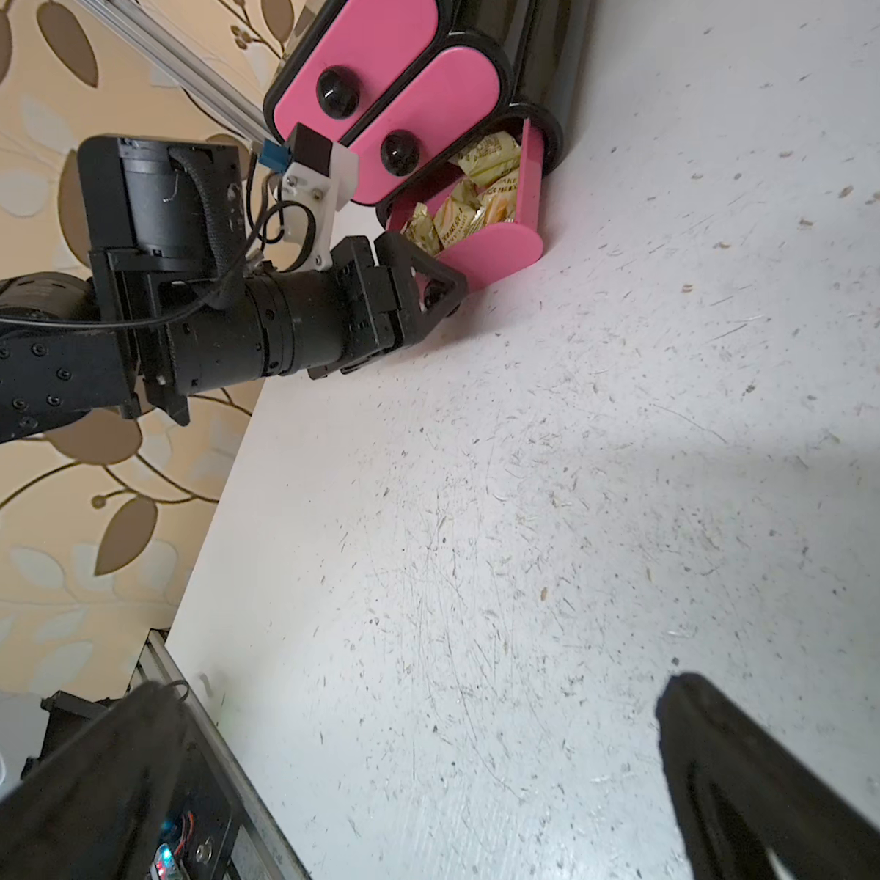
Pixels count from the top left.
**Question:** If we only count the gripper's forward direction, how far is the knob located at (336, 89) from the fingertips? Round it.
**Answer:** 14 in.

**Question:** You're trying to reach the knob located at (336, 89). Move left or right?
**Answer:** Left.

